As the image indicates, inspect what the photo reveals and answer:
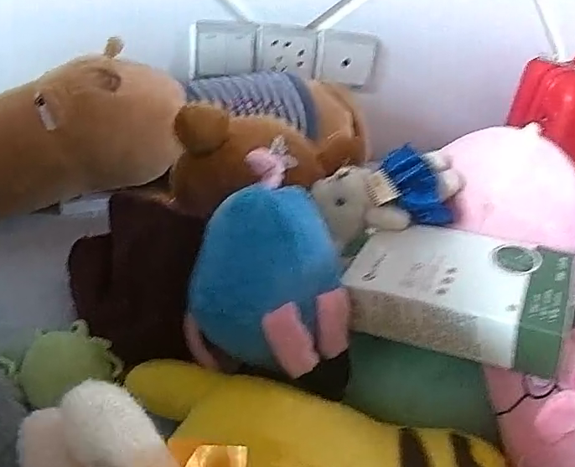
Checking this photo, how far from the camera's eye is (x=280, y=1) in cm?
64.7

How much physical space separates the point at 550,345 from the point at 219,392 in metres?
0.190

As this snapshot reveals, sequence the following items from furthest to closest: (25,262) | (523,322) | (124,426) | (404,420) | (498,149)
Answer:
(25,262), (498,149), (404,420), (523,322), (124,426)

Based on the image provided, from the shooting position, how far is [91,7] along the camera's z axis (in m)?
0.579

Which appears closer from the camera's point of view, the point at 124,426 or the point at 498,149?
the point at 124,426

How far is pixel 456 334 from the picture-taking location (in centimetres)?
28.3

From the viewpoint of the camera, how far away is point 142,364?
339mm

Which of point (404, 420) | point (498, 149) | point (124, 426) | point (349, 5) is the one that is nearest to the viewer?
point (124, 426)

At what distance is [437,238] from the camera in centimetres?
32.6

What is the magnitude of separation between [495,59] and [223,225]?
676 mm

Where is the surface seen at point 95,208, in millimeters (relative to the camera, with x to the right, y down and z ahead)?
(-211, -33, 552)

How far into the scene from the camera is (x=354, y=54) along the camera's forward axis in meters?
0.712

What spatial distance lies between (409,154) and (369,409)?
6.84 inches

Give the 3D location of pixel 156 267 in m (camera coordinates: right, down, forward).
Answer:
(-0.087, 0.022, 0.336)

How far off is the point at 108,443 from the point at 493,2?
32.66 inches

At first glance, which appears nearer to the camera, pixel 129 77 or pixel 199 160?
pixel 199 160

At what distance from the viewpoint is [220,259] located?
11.52 inches

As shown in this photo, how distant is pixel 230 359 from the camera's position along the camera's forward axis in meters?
0.307

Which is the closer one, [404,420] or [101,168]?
[404,420]

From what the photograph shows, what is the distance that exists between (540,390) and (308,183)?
7.90 inches

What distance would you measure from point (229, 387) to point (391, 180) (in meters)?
0.178

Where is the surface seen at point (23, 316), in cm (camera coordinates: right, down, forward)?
(-23.7, 7.0, 41.7)

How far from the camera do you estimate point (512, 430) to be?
274 mm
